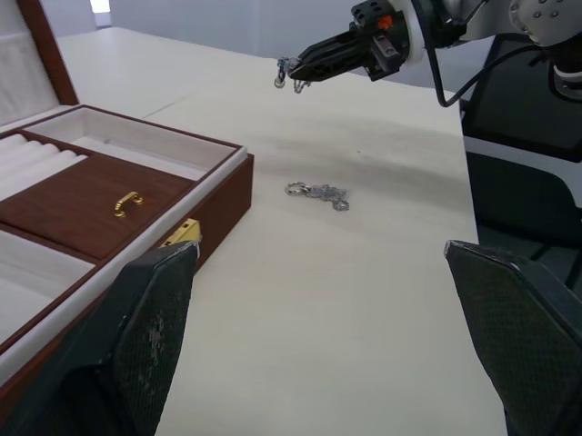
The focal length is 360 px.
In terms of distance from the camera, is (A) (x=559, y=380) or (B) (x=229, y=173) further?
(B) (x=229, y=173)

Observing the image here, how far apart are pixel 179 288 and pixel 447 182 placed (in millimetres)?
356

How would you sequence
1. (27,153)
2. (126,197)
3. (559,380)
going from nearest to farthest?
(559,380) → (126,197) → (27,153)

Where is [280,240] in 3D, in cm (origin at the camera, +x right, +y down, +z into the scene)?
(-0.8, 1.8, 27.8)

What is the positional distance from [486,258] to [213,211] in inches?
7.41

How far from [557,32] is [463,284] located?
292 mm

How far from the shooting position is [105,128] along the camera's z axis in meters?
0.309

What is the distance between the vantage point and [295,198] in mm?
326

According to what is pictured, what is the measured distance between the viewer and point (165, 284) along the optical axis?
7.7 centimetres

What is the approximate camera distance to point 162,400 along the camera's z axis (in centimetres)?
7.3

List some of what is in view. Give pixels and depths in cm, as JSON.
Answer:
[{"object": "loose trinket", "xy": [316, 193], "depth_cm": 33.0}]

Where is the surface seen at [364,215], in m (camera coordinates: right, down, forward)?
(0.064, -0.001, 0.315)

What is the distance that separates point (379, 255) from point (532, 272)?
0.203 m

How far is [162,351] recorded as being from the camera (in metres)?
0.074

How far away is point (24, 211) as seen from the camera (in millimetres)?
186

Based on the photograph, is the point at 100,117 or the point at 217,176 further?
the point at 100,117

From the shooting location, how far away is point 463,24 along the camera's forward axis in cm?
28.7

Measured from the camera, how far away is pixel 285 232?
0.937ft
